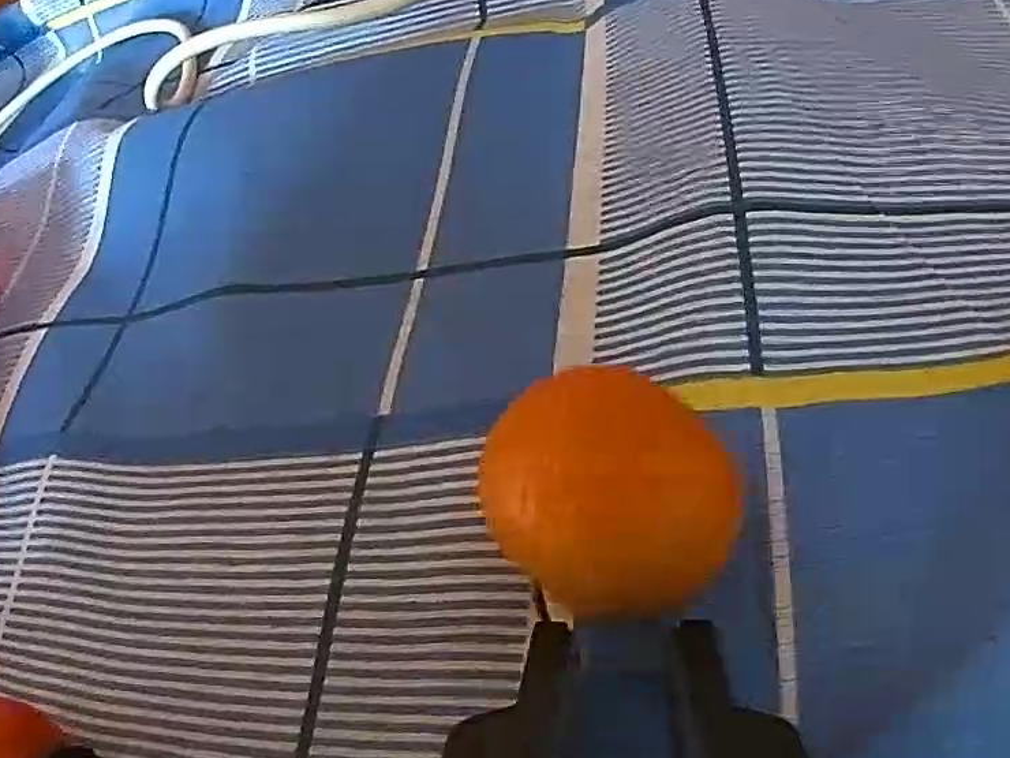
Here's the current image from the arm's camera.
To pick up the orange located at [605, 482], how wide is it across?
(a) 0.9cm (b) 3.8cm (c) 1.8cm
(b) 3.8cm

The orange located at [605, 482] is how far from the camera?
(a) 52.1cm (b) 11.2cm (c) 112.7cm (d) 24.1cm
(b) 11.2cm

